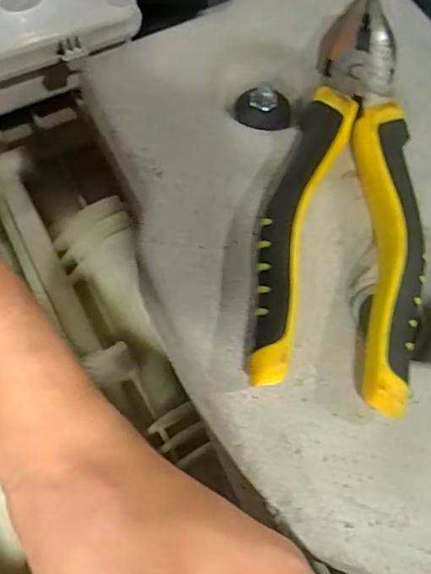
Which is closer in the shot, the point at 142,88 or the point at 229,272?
the point at 229,272

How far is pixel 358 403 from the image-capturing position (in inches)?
7.43

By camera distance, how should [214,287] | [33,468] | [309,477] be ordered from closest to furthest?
1. [33,468]
2. [309,477]
3. [214,287]

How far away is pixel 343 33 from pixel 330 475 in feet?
0.630

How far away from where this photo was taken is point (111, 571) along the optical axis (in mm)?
128

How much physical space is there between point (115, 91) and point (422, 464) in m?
0.204

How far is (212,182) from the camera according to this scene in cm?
21.9

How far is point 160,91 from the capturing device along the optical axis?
23.8 cm

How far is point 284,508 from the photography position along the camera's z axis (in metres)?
0.177

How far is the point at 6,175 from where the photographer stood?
289 mm

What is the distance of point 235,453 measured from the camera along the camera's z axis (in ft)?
0.610

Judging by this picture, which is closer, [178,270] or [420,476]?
[420,476]

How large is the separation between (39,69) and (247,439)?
22.8 centimetres

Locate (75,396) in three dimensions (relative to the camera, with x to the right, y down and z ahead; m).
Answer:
(-0.042, 0.033, 0.157)

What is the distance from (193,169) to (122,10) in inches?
5.24

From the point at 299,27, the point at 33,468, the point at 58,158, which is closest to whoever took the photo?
the point at 33,468

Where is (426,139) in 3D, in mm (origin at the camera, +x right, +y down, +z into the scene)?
(93, -66, 229)

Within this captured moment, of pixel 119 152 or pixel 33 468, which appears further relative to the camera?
pixel 119 152

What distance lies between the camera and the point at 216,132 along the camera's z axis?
0.227 metres

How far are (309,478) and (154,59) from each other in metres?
0.198

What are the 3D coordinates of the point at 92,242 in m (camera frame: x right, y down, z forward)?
(-0.064, -0.023, 0.265)

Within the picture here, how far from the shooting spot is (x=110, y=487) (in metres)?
0.141
